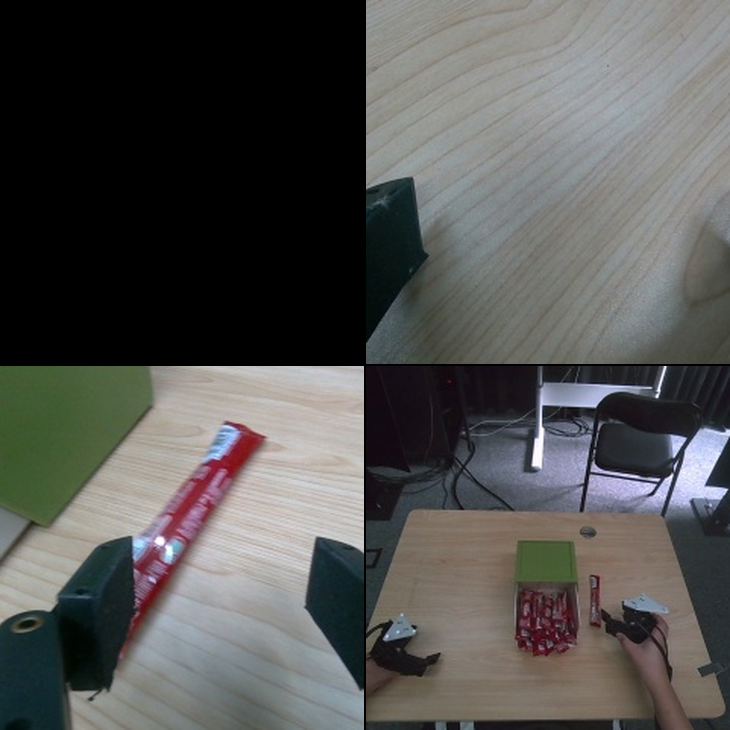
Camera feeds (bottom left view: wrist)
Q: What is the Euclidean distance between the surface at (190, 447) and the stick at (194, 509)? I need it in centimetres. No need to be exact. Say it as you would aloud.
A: six centimetres
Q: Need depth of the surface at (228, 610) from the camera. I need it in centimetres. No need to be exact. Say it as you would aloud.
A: thirteen centimetres
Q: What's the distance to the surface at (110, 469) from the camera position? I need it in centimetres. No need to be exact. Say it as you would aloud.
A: nineteen centimetres
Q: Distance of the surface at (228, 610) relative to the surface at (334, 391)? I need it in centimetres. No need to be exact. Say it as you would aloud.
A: nineteen centimetres
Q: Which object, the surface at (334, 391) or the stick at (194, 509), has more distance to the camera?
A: the surface at (334, 391)
